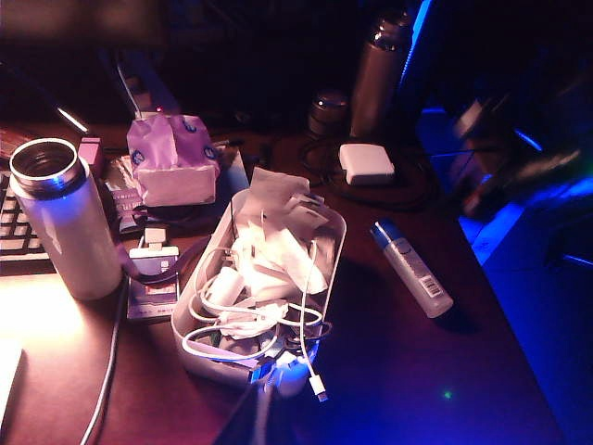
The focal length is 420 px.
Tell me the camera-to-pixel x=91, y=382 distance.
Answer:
approximately 453 mm
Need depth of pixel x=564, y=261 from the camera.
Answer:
approximately 1626 mm
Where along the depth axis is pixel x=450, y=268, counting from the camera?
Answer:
approximately 618 mm
